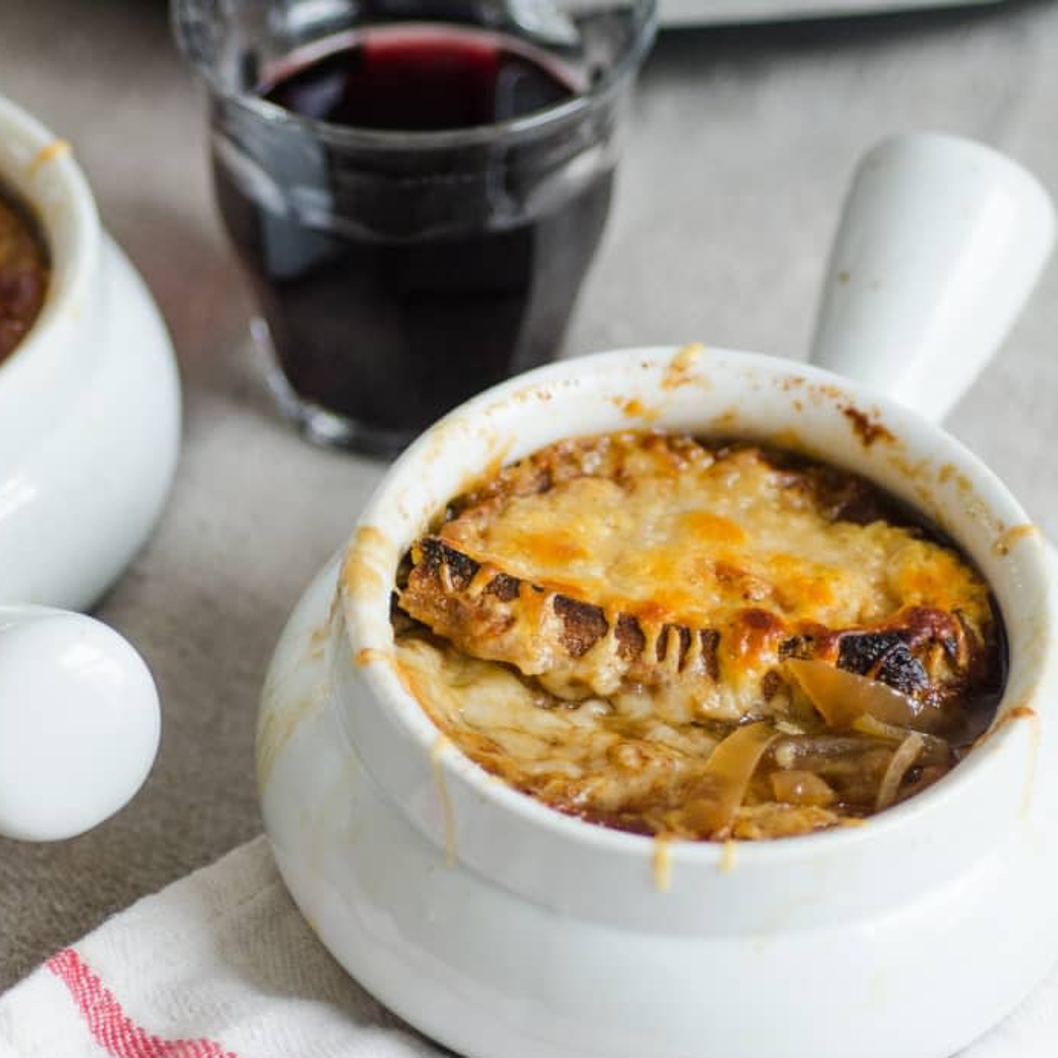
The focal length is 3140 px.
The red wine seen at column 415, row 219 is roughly 0.073 m across.
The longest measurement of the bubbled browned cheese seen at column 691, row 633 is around 0.092 m.
